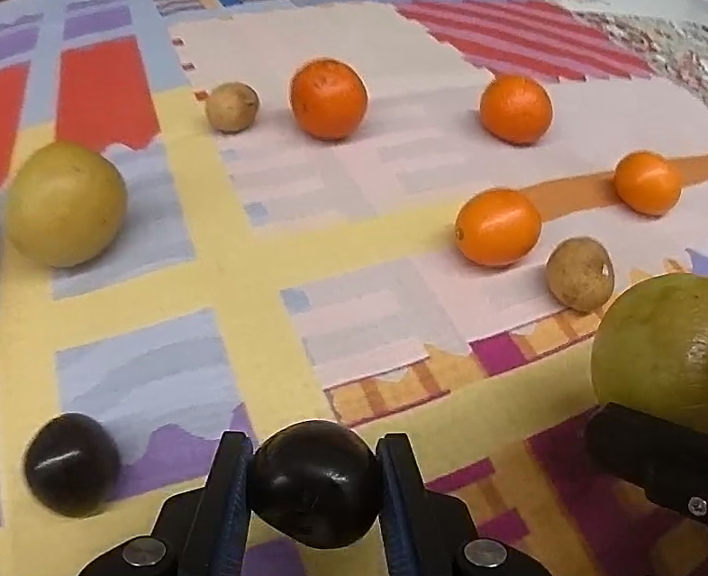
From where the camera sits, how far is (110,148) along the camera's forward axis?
0.262 metres

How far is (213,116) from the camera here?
0.863ft

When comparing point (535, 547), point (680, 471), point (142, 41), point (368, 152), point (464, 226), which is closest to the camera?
point (680, 471)

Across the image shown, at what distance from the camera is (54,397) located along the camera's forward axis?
0.163 metres

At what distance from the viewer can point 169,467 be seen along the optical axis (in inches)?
5.96

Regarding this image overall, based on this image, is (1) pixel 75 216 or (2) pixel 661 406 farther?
(1) pixel 75 216

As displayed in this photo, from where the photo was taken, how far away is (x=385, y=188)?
0.249 meters

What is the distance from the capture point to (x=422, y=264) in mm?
217

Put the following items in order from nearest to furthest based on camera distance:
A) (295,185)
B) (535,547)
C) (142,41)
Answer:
1. (535,547)
2. (295,185)
3. (142,41)

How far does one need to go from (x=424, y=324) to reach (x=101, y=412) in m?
0.114

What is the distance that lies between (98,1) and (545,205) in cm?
45.6

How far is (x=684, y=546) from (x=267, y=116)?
274 millimetres

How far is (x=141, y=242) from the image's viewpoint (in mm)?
215

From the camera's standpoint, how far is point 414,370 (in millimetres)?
183

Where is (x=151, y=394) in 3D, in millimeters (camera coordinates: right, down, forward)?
(-65, 34, 168)

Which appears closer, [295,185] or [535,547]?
[535,547]

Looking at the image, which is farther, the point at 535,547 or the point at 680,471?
the point at 535,547

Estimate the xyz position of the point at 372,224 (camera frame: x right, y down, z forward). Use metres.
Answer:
(0.008, -0.027, 0.231)

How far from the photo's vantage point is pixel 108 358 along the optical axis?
6.91 inches

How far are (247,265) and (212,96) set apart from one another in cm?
10.7

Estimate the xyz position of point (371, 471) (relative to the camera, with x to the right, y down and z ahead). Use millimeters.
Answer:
(4, 37, 109)

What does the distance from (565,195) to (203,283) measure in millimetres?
177

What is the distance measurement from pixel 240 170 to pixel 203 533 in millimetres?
195
